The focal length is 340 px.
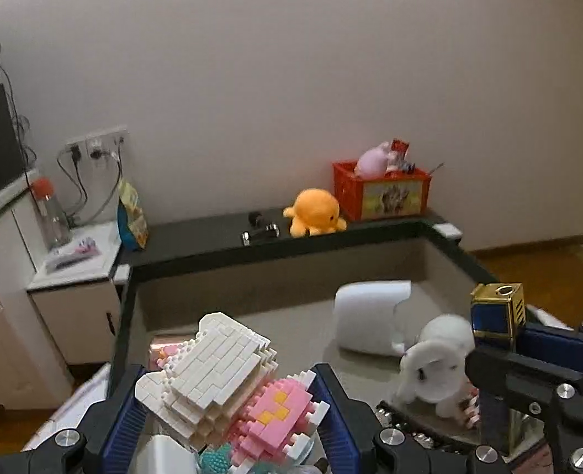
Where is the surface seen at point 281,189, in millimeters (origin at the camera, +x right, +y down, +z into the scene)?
(-36, -182, 1296)

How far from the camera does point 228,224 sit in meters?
1.18

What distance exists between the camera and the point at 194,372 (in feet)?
0.27

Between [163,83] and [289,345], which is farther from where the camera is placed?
[163,83]

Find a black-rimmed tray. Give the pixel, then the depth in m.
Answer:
(122, 340), 0.187 m

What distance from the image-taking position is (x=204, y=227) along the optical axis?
1167mm

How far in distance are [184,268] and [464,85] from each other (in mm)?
1541

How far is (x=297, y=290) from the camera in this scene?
297mm

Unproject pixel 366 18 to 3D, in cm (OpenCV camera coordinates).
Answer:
(32.5, -83.6, 109.0)

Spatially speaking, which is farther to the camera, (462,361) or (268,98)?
(268,98)

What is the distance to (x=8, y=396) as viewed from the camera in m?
0.77

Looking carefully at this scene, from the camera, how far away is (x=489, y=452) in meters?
0.06

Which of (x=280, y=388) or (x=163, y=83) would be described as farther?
(x=163, y=83)

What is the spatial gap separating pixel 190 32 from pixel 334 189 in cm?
78.9

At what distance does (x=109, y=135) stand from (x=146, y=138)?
13.3 centimetres

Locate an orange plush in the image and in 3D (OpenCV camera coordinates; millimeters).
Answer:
(314,212), at (72, -74, 1040)

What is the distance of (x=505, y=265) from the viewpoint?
168.8cm

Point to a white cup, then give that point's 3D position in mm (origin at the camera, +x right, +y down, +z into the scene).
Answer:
(370, 317), at (54, 53, 222)

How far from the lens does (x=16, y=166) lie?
865 mm

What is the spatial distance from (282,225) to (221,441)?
3.500 ft

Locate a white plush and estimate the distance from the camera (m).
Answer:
(436, 367), 0.178 m
